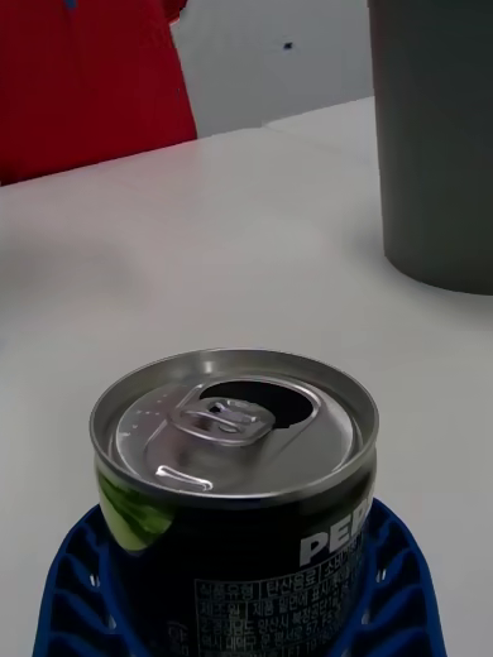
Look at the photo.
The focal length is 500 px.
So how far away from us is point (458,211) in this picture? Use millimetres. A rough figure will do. 327 mm
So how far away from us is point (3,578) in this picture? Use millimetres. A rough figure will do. 202 mm
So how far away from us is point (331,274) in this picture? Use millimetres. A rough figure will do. 401 mm
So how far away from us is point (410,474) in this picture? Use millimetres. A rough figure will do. 230 mm
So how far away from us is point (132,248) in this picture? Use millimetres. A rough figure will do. 493 mm
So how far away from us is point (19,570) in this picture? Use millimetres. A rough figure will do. 204 mm
